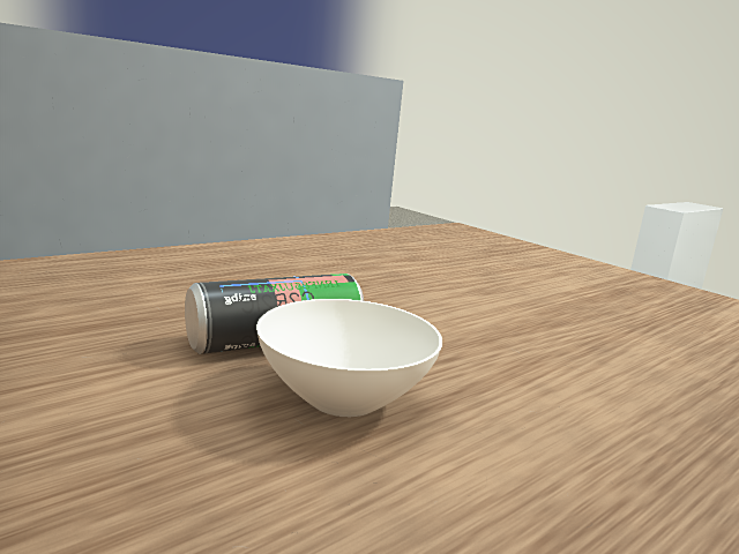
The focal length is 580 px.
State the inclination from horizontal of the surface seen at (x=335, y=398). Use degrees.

53

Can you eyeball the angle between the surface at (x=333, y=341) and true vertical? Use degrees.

39

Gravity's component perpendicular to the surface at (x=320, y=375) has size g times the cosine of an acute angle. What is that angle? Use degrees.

73

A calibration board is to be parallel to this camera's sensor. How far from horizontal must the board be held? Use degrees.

74

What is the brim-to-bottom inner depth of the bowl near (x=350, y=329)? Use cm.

4.4

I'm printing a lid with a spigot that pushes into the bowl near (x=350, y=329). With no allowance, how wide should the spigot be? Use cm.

11.6

